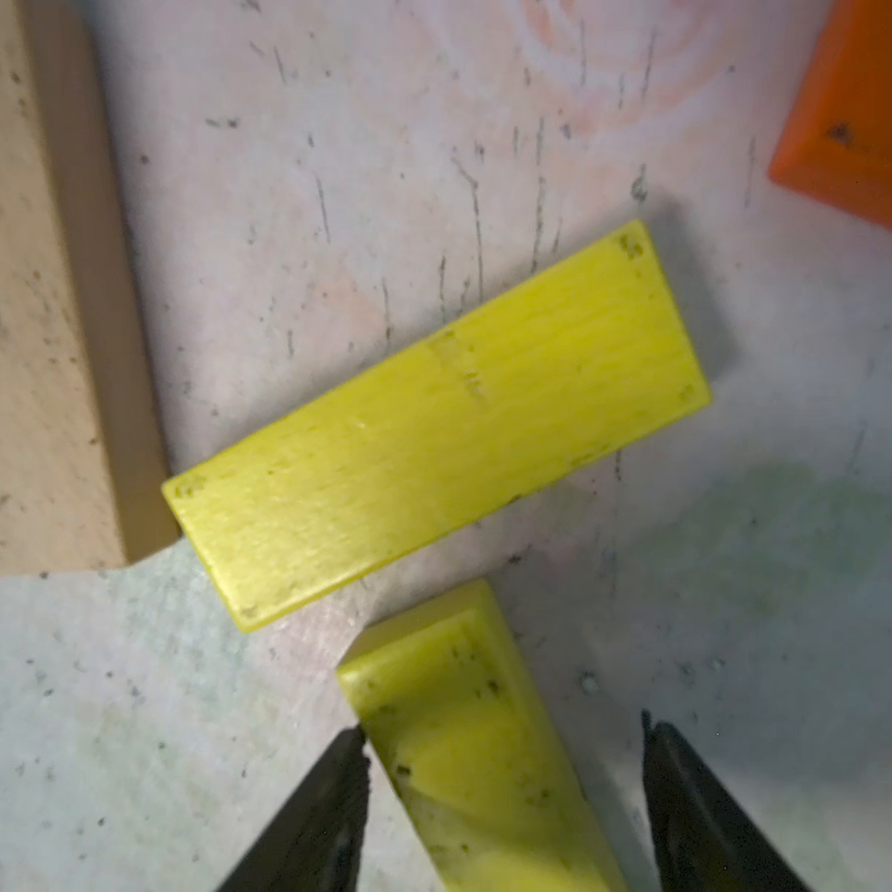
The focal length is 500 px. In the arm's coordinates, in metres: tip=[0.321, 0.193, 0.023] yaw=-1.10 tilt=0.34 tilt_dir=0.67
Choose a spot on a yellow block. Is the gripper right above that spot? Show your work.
Yellow block: pixel (454, 695)
Where the gripper would land: (496, 749)
Offset right in the picture ≈ -0.007 m
Offset up in the picture ≈ 0.015 m
Picture right, in the arm's axes = (cos(yaw), sin(yaw)) = (cos(-1.10), sin(-1.10)) = (0.454, -0.891)
Picture up, in the arm's axes = (-sin(yaw), cos(yaw)) = (0.891, 0.454)
Move = offset right · picture right + offset up · picture up = -0.007 · (0.454, -0.891) + 0.015 · (0.891, 0.454) = (0.010, 0.013) m
Target = tip + move = (0.321, 0.193) + (0.010, 0.013) = (0.331, 0.206) m
Distance to move = √(0.010² + 0.013²) = 0.016 m
Lined up (within 0.02 m)? 0.016 < 0.02, so yes
